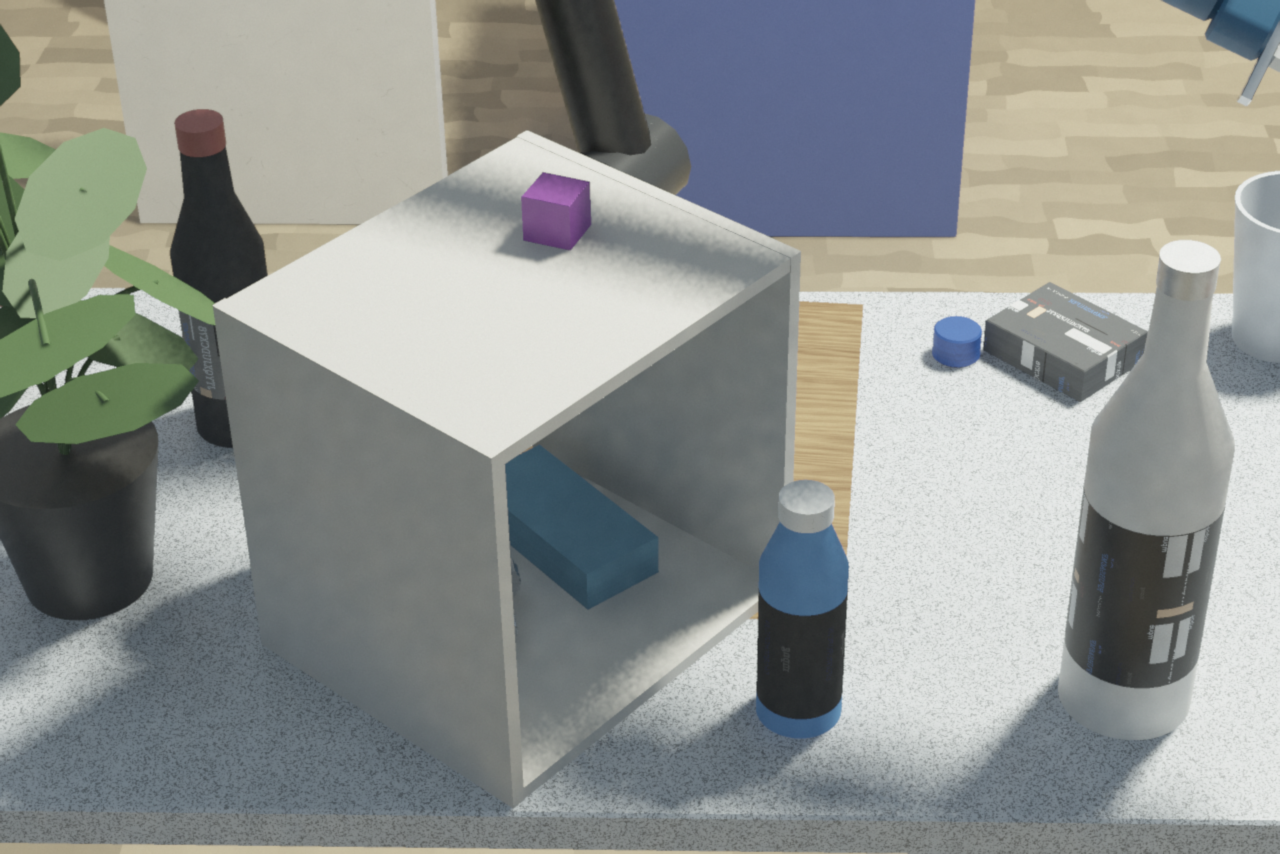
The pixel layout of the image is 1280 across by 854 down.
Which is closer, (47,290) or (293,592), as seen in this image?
(47,290)

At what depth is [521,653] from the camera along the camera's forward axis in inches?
54.71

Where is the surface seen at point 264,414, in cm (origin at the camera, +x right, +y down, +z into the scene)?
(-20.4, -0.7, 128.3)

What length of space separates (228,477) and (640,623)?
12.30 inches

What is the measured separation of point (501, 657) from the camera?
4.054ft

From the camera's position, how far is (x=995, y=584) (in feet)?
4.751

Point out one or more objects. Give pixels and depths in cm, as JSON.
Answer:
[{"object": "block", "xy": [575, 530], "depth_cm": 143.6}, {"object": "cube", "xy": [556, 211], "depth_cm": 129.4}]

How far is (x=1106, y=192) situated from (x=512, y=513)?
6.658 ft

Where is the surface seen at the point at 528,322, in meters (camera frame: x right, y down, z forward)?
(-0.059, -0.055, 1.250)

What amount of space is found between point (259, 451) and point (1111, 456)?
46.3 centimetres

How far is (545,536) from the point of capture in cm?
143.2

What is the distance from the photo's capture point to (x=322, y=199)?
3.232m

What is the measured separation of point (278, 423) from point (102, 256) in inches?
5.48

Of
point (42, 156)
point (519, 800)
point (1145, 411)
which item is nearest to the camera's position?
point (1145, 411)

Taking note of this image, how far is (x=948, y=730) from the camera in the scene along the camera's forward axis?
134.7 cm

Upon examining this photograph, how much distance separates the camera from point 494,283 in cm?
128.1

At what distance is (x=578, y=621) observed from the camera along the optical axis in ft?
4.632
